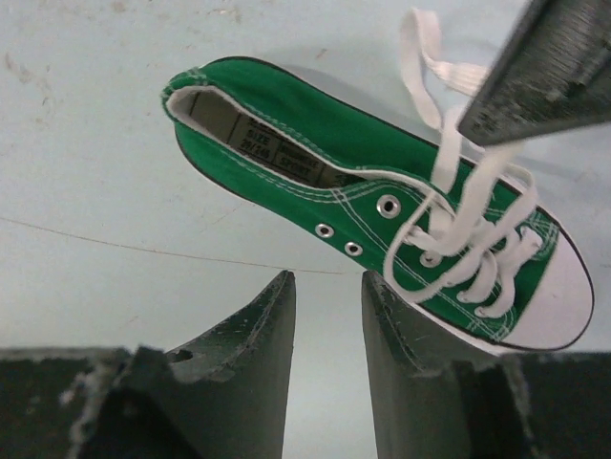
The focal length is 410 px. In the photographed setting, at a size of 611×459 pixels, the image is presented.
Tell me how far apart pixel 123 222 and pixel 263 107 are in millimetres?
105

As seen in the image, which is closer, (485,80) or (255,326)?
(255,326)

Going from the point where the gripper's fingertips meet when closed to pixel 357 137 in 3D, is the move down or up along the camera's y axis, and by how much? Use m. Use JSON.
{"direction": "up", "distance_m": 0.060}

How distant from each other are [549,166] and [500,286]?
10.1cm

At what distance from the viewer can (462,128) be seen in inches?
5.49

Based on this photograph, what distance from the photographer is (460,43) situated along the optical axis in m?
0.23

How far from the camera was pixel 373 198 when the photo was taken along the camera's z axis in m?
0.17

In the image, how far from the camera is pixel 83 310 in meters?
0.23

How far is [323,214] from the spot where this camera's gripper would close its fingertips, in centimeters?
3.8

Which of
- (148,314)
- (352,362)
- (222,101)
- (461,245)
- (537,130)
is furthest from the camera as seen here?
(352,362)

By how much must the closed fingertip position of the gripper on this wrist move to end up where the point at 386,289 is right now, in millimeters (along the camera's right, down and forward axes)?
(16, -1, -29)

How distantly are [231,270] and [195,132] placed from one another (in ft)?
0.32

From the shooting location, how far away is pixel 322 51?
221 millimetres

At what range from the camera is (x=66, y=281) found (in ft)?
0.73

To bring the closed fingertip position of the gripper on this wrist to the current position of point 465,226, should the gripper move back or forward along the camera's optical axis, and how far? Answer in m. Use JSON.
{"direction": "forward", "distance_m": 0.020}

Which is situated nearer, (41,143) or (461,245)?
(461,245)

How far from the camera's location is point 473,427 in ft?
0.16

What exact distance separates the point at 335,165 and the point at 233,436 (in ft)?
0.41

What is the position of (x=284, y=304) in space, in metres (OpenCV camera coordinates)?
(-0.007, 0.024, 0.131)

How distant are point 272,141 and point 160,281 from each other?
109 mm

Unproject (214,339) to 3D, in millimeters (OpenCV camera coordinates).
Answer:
(-19, 23, 88)

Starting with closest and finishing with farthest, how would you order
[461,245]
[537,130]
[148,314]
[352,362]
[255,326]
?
1. [255,326]
2. [537,130]
3. [461,245]
4. [148,314]
5. [352,362]

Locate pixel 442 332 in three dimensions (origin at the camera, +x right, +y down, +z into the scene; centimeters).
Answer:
(3.0, 2.3, 8.9)

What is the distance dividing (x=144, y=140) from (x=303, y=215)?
0.10 metres

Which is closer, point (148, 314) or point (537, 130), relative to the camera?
point (537, 130)

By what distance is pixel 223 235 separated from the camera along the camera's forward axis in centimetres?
23.1

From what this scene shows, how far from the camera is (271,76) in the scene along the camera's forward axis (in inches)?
7.26
